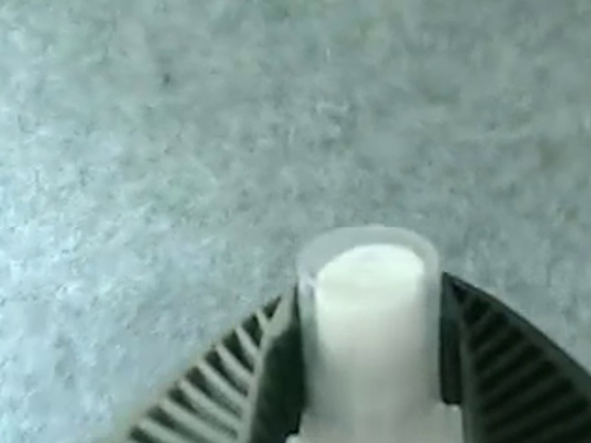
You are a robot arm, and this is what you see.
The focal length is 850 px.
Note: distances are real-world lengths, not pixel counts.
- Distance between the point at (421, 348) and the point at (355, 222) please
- approx. 7.6in
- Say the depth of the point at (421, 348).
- approx. 4.9in
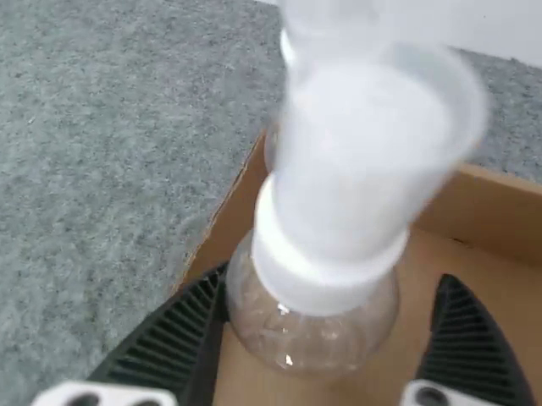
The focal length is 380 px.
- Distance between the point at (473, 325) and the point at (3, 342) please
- approx. 7.7in
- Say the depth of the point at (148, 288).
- approx. 7.3in
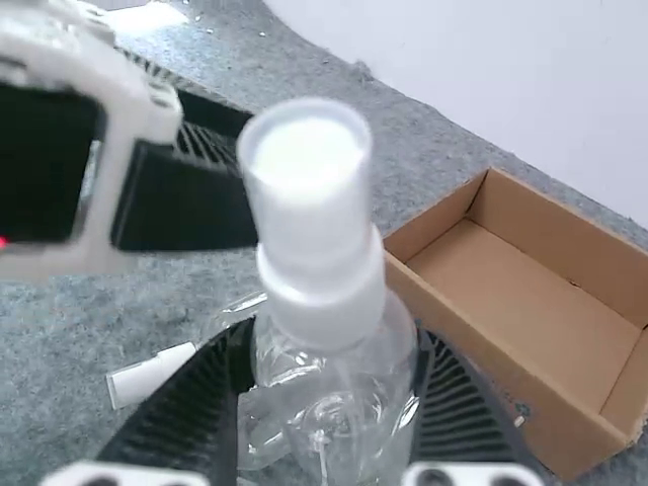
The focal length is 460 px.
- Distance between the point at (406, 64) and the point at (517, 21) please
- approx. 5.1in
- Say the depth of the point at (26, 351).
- approx. 9.2in
